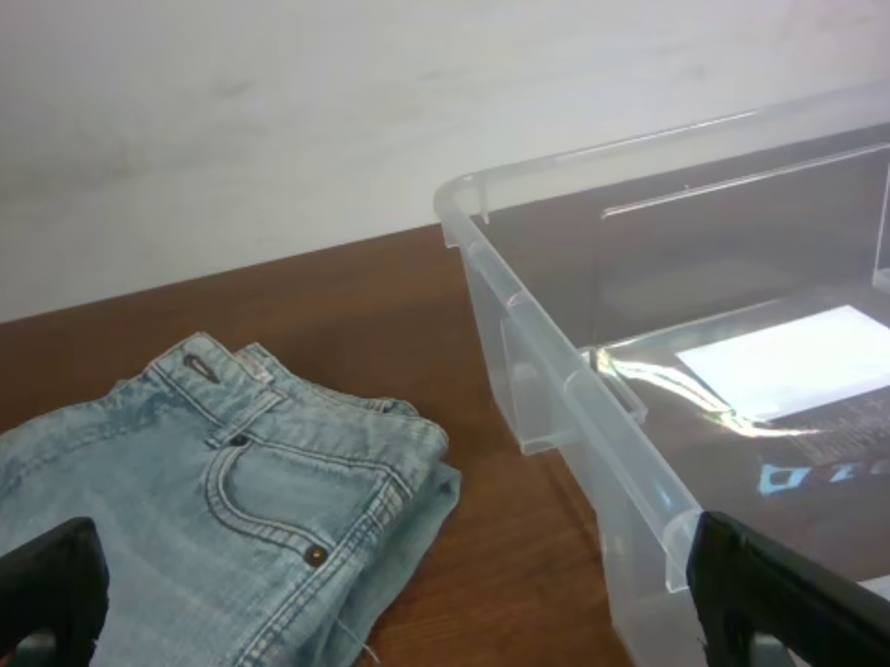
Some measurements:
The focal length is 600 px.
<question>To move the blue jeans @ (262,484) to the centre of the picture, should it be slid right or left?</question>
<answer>Right.</answer>
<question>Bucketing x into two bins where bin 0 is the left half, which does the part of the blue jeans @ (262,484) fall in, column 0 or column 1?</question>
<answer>Column 0.</answer>
